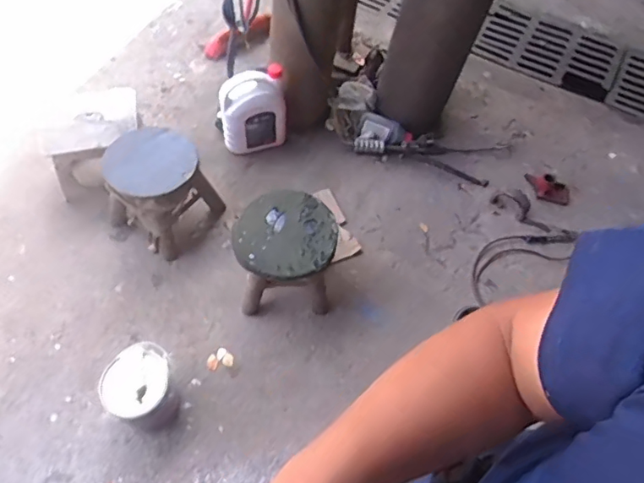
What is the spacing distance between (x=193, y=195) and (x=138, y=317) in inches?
15.55

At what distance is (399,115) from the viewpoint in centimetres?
202.1

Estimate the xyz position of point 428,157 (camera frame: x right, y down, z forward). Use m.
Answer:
(0.386, -0.306, 1.925)

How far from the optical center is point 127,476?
1297 mm

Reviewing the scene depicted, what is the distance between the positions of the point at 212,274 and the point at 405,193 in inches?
28.02

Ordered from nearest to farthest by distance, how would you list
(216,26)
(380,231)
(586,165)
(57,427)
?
(57,427), (380,231), (586,165), (216,26)

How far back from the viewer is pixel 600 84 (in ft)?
7.812

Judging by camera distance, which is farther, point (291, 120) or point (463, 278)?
point (291, 120)

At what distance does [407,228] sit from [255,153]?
0.594 meters

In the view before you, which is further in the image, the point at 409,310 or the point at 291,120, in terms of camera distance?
the point at 291,120

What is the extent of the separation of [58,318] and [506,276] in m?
1.366

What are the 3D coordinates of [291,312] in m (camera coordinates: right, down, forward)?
(-0.091, 0.210, 1.551)

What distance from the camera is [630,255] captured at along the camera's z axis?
0.311 m

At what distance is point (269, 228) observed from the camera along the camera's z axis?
1.389 meters

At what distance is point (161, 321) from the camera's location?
58.05 inches

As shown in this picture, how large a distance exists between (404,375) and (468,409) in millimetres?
48

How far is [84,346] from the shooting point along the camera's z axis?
1482mm

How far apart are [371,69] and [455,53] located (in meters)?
0.362

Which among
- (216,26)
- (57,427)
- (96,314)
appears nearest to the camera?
(57,427)

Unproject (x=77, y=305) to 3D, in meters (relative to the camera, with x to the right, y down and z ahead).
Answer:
(-0.717, 0.187, 1.548)

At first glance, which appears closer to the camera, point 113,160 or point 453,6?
point 113,160

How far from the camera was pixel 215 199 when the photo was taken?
66.26 inches

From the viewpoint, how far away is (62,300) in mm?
1553
